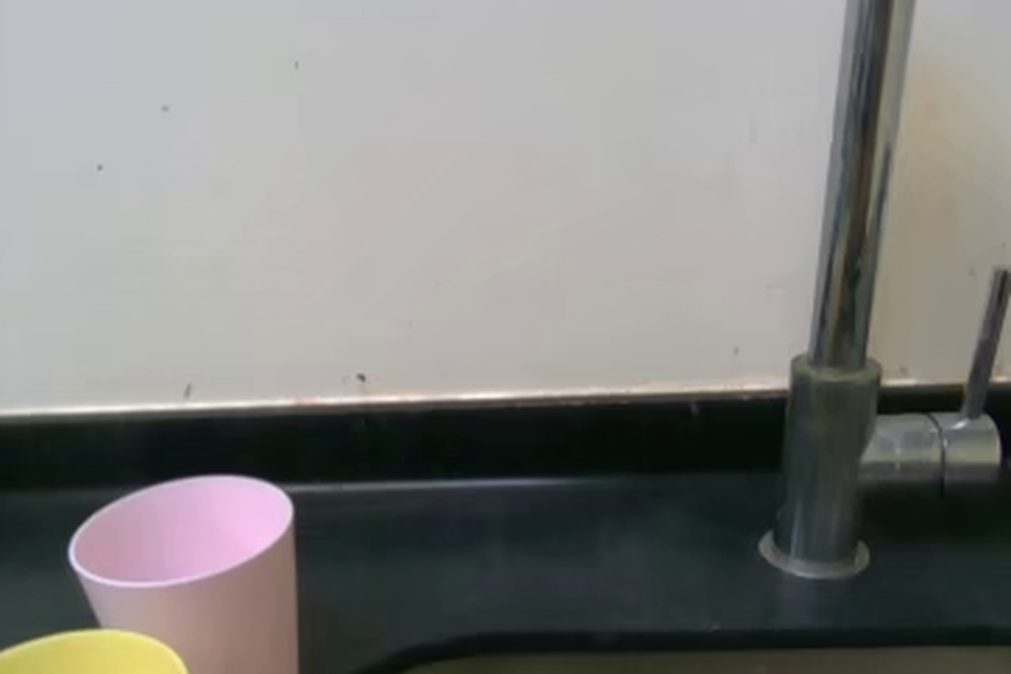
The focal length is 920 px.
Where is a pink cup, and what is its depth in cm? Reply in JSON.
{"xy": [182, 552], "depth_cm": 33.8}
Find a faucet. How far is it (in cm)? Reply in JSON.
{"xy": [850, 447], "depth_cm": 39.0}
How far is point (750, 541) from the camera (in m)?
0.440
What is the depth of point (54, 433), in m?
0.508
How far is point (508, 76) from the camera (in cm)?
43.0
